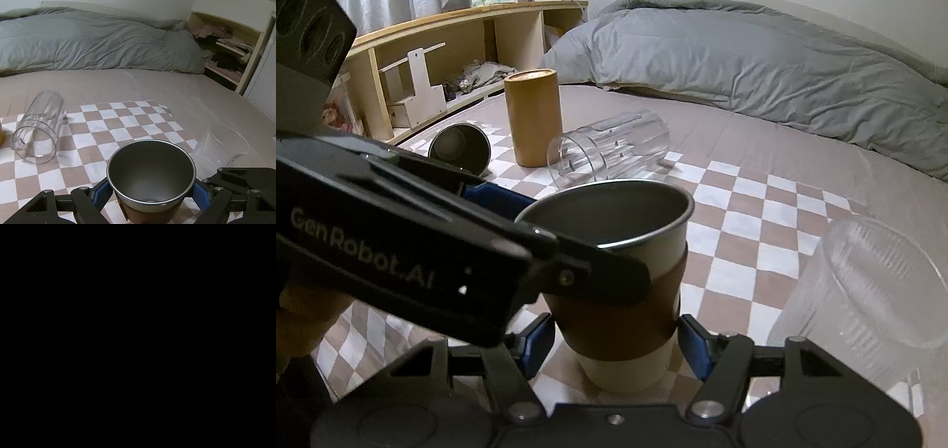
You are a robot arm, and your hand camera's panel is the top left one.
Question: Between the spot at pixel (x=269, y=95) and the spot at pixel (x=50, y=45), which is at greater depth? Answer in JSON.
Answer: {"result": "spot at pixel (x=269, y=95)"}

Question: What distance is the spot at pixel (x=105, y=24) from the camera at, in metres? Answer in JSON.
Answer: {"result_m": 1.035}

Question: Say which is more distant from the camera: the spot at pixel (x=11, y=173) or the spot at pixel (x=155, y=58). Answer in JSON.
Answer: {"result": "spot at pixel (x=155, y=58)"}

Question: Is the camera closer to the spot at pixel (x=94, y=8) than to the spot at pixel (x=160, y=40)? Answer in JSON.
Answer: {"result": true}

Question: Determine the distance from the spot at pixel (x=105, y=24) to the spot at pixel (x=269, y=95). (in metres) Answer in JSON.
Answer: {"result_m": 1.331}

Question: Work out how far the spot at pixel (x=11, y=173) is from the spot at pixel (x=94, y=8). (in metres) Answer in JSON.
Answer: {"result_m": 1.267}

